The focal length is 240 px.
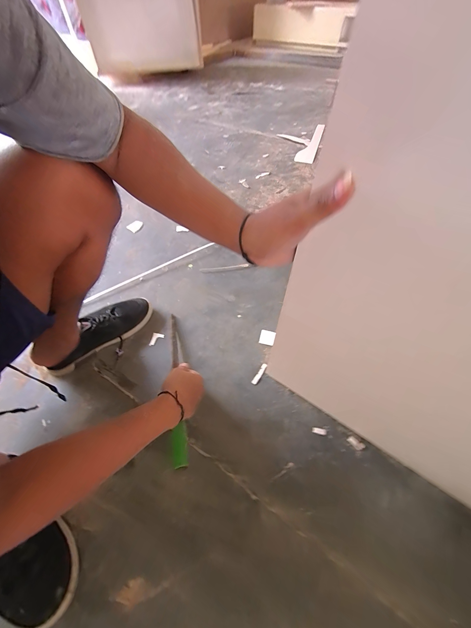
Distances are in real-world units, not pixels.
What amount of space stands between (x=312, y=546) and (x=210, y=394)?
0.302 meters

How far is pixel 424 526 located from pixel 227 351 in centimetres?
47.1

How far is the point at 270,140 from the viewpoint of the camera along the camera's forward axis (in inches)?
51.37

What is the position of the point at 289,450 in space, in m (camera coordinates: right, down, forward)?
(0.105, 0.267, 0.469)

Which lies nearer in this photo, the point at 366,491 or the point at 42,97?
the point at 42,97

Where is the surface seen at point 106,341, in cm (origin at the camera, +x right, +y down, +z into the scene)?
(-30.7, 6.5, 57.0)

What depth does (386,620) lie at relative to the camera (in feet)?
1.124

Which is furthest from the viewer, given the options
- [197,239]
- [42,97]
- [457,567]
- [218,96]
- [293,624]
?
[218,96]

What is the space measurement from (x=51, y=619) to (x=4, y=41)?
63.8 cm

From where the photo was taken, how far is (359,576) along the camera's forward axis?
365 mm

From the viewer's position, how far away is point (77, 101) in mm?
229

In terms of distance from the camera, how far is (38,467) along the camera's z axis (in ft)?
0.858

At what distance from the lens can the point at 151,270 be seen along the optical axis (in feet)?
2.453

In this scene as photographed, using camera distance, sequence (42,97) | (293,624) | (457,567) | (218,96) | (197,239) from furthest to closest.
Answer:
(218,96) > (197,239) > (457,567) > (293,624) > (42,97)

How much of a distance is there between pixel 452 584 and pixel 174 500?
1.461ft

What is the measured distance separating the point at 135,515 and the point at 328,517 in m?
0.326

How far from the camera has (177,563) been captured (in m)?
0.369

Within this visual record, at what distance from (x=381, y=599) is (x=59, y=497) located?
0.472m

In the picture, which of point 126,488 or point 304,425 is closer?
point 126,488

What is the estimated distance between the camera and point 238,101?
1692 mm

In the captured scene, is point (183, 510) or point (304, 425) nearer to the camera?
point (183, 510)

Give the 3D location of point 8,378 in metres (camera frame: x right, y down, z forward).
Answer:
(-0.497, 0.140, 0.524)

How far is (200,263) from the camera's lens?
76.8 centimetres
